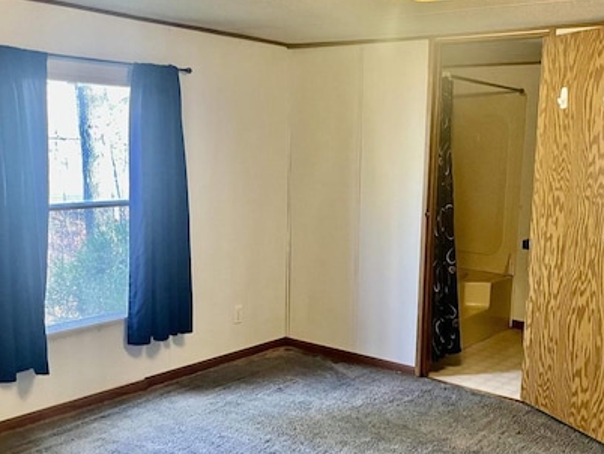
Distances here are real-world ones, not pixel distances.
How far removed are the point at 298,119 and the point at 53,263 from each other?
195 centimetres

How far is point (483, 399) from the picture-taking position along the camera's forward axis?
4.14 m

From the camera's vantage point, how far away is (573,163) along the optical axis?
3629mm

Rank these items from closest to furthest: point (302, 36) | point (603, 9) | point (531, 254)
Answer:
point (603, 9), point (531, 254), point (302, 36)

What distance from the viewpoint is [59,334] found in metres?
3.84

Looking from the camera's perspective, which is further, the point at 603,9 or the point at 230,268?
the point at 230,268

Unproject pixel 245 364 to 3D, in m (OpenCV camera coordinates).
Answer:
(-0.37, 0.91, 4.77)

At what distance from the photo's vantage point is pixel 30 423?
376cm

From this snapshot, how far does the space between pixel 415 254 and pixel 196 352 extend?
153 cm

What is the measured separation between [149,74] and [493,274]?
3222mm

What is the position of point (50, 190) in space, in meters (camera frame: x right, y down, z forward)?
(-1.28, -0.19, 3.79)

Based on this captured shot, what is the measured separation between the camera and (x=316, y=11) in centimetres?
363

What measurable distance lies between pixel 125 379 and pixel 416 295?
1.84 m

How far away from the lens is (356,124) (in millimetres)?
4730

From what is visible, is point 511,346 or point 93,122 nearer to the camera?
point 93,122

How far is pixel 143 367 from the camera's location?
169 inches

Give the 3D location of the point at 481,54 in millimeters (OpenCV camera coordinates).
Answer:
(1342, -1286, 5263)

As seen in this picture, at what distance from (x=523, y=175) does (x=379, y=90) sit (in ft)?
5.61

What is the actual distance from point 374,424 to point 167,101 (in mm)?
2127

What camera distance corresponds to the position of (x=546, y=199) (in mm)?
3795

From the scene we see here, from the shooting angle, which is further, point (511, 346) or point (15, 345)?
point (511, 346)

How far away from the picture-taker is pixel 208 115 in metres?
4.51

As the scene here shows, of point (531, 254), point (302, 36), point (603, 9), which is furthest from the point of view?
point (302, 36)
